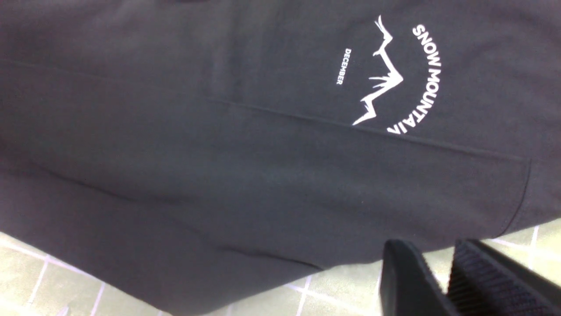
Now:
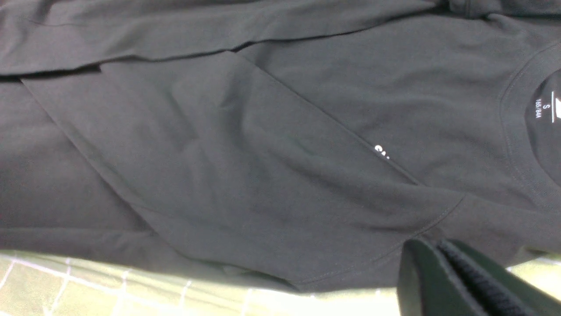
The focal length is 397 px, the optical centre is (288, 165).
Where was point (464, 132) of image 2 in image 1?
[522, 14]
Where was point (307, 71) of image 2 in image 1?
out of view
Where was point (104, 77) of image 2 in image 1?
out of view
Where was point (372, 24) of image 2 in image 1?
out of view
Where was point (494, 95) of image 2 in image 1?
out of view
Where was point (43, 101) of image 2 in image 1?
out of view
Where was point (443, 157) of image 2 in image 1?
[495, 43]
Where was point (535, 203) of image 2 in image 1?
out of view
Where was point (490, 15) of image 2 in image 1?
out of view
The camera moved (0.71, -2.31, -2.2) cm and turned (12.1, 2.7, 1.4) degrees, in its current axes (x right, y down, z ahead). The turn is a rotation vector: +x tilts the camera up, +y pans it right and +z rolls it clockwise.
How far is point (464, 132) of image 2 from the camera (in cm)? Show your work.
Same point in image 1: (522, 14)
Lens distortion: small
Corrected for the turn = (522, 14) rotated by (-12.1, -2.7, -1.4) degrees = (483, 102)
Shift in y = 102 - 132 = -30 px
Pixels from centre = 102 - 165 = -63 px
Depth = (focal length * move down - pixels from centre * move ahead) / shift = (397 * (-2.31) - (-63) * (-2.2)) / (-30) = (-917.07 - 138.6) / (-30) = -1055.67 / (-30) = 35.2 cm
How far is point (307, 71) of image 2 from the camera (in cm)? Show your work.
Same point in image 1: out of view, so can't triangulate
Depth ≈ 38.5 cm
